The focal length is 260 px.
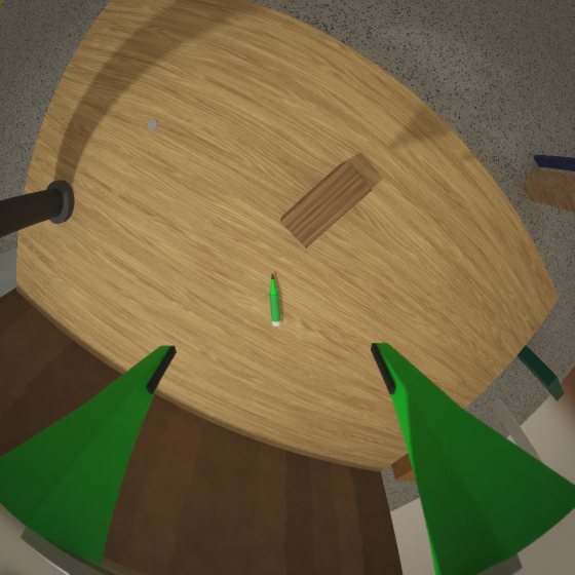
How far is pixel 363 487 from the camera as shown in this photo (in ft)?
2.11

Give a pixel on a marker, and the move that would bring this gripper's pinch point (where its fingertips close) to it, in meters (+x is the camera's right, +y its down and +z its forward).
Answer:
[274,303], offset (-0.014, -0.001, 0.323)

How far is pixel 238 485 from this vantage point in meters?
0.48

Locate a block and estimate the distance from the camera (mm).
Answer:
(326, 203), 336 mm

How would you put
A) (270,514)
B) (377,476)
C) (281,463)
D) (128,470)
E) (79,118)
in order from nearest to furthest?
1. (79,118)
2. (128,470)
3. (270,514)
4. (281,463)
5. (377,476)

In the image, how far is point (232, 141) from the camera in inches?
13.51

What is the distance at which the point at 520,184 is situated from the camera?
1149 mm

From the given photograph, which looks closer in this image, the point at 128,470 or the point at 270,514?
the point at 128,470

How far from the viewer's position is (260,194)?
0.38 m

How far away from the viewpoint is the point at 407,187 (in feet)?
1.21

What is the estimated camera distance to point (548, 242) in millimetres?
1296

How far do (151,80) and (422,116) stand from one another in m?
0.45

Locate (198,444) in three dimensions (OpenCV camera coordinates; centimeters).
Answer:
(-21.6, 38.0, 52.0)

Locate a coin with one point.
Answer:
[152, 124]

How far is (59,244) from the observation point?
0.40 m

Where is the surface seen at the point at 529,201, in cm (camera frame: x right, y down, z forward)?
(172.8, -61.3, 118.9)

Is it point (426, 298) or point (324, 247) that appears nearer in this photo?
point (324, 247)

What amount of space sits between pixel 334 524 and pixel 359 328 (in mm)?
563

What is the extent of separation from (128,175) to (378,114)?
0.42 metres

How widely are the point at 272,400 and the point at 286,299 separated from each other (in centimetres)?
26.6
